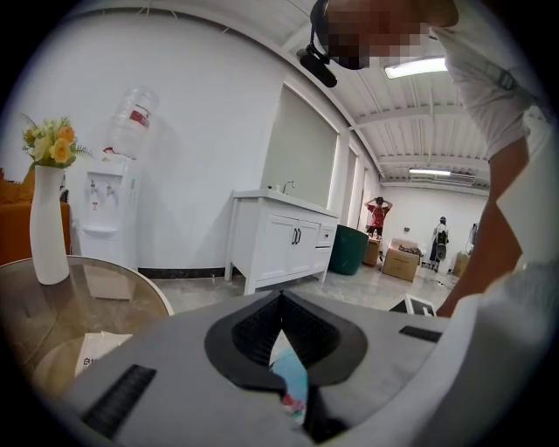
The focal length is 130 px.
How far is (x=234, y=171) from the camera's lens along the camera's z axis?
109.1cm

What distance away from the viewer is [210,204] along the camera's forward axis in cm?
101.6

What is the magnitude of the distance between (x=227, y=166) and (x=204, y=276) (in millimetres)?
999

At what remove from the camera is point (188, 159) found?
0.847 m

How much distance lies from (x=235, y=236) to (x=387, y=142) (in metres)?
3.899

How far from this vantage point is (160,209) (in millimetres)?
782

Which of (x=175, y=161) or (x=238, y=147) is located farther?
(x=238, y=147)

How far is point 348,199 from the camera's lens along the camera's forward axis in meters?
2.838

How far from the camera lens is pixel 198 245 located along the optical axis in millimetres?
998

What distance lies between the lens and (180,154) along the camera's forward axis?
2.630ft

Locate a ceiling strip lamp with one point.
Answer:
(424, 65)

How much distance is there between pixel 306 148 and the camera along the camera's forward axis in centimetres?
171.7

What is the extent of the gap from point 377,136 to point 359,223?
2246 mm

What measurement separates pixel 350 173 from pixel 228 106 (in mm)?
2818

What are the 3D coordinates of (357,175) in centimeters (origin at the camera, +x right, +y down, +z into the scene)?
(195.3, -121.4, 291.4)

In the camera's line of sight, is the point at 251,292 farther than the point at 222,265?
No

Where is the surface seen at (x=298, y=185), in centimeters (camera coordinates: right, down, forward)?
(25.0, -50.9, 172.0)

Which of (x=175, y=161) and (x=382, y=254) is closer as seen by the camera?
(x=175, y=161)
